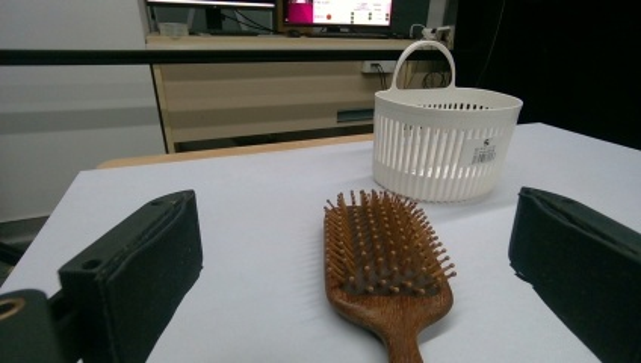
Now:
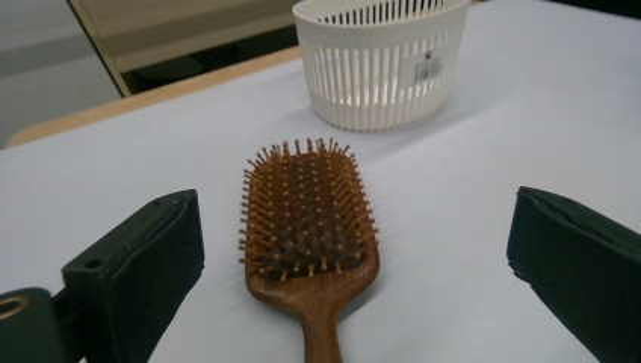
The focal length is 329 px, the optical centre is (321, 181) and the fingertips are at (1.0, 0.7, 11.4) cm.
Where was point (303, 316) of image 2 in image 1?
[386, 328]
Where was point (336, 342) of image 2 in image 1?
[419, 355]
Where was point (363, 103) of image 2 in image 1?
[426, 174]
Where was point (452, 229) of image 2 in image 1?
[516, 286]
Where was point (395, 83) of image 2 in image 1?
[456, 161]
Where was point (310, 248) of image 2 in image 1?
[389, 272]
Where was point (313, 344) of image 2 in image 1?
[399, 351]
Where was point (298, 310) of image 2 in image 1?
[380, 322]
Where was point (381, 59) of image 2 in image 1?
[448, 138]
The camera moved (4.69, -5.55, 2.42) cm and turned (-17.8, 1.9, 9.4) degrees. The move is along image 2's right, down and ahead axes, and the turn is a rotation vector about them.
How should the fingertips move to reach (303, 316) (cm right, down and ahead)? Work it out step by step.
In image 1: (386, 328)
Lens distortion: small
With the camera's turn undone = (386, 328) rotated by (17.8, -1.9, -9.4) degrees = (383, 207)
Disparity in y = 207 − 316 = -109 px
Pixels from centre = 207 − 181 = 26 px
Depth = (focal length × move down − pixels from centre × move ahead) ÷ disparity = (329 × (-5.55) − 26 × 2.42) ÷ (-109) = (-1825.95 − 62.92) ÷ (-109) = -1888.87 ÷ (-109) = 17.3 cm
Right of the camera = (x − centre x) × depth ÷ focal length = (303 − 321) × 17.3 ÷ 329 = -0.9 cm
Down from the camera = (y − centre y) × depth ÷ focal length = (316 − 181) × 17.3 ÷ 329 = 7.1 cm
Offset = (right, down, depth) − fingertips = (-0.9, 7.1, 17.3) − (1.0, 0.7, 11.4) = (-1.9, 6.4, 5.9) cm
Would closing now pinch that exact spot? no
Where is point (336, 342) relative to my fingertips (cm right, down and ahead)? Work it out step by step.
In image 1: (419, 355)
Lens distortion: small
With the camera's turn undone = (419, 355) rotated by (17.8, -1.9, -9.4) degrees = (415, 224)
Disparity in y = 224 − 342 = -118 px
Pixels from centre = 224 − 181 = 43 px
Depth = (focal length × move down − pixels from centre × move ahead) ÷ disparity = (329 × (-5.55) − 43 × 2.42) ÷ (-118) = (-1825.95 − 104.06) ÷ (-118) = -1930.01 ÷ (-118) = 16.4 cm
Right of the camera = (x − centre x) × depth ÷ focal length = (336 − 321) × 16.4 ÷ 329 = 0.7 cm
Down from the camera = (y − centre y) × depth ÷ focal length = (342 − 181) × 16.4 ÷ 329 = 8.0 cm
Offset = (right, down, depth) − fingertips = (0.7, 8.0, 16.4) − (1.0, 0.7, 11.4) = (-0.3, 7.3, 5.0) cm
Would closing now pinch that exact spot? no
